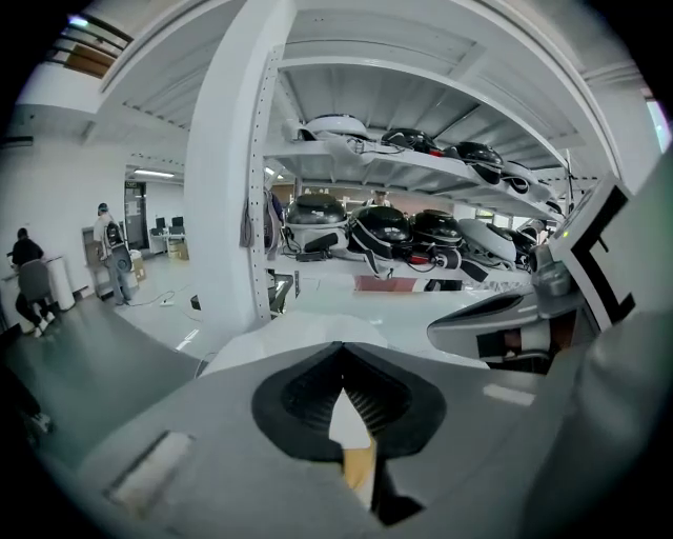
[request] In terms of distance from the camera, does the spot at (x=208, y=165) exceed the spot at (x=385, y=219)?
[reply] no
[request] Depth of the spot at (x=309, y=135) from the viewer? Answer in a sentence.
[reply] The spot at (x=309, y=135) sits 43.4 cm from the camera.
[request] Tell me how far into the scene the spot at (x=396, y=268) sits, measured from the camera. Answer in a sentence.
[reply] The distance between the lens and the spot at (x=396, y=268) is 56.7 cm.
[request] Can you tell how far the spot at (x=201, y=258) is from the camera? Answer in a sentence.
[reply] The scene depth at the spot at (x=201, y=258) is 47.8 cm.
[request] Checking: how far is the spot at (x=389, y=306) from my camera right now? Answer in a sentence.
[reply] The spot at (x=389, y=306) appears at a camera distance of 103.4 cm.
